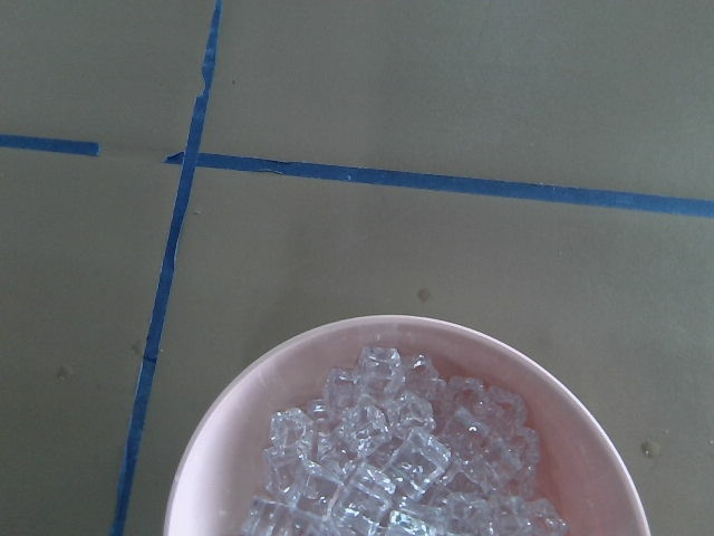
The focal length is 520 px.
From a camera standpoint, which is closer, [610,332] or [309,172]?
[610,332]

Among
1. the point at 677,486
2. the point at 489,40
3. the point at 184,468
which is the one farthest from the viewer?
the point at 489,40

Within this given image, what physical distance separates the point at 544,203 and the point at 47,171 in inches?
13.81

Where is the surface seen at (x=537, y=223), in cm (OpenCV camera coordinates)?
(11.0, -2.6, 31.9)

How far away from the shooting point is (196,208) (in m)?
0.35

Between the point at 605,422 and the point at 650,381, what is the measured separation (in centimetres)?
3.5

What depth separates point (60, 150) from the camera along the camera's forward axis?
379 mm

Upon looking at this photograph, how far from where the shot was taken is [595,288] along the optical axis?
30.9 centimetres

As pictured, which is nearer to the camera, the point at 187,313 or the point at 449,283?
the point at 449,283

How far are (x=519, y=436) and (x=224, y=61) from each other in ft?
1.01

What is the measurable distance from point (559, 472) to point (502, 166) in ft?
0.59

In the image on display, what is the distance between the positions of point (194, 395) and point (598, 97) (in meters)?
0.32

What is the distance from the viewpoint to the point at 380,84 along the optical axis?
1.135 ft

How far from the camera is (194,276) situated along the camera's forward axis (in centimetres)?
34.8

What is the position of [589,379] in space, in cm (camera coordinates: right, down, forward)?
(13.5, 6.6, 30.2)

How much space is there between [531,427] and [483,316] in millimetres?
76

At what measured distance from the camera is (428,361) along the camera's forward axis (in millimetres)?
272

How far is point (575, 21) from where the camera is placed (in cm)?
33.2

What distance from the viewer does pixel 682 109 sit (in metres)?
0.31

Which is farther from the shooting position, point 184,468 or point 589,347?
point 589,347

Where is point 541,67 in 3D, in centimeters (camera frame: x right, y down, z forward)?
(11.8, -12.8, 33.1)

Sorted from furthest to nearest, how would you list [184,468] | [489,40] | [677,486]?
[489,40] > [677,486] > [184,468]

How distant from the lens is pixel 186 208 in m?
0.36
